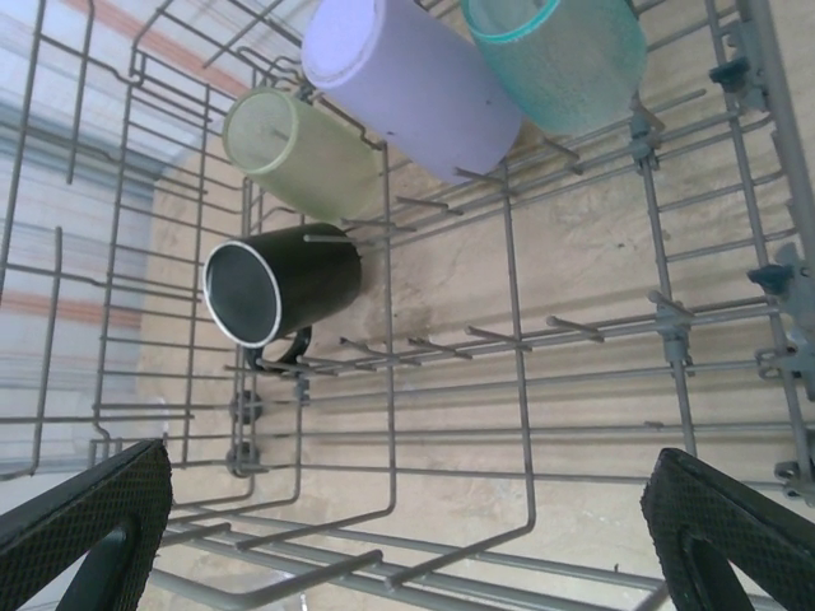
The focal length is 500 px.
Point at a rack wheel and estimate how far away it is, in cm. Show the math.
Pixel: (252, 404)
Endpoints: (229, 407), (262, 407)
Size in the image = 262 - 229 = 33 px
Actual size ~ 3.5 cm
Distance from the camera = focal length * actual size / size in the image = 500 * 3.5 / 33 = 53.0 cm
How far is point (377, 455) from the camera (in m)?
0.419
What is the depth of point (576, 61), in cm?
24.3
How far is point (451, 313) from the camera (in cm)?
39.3
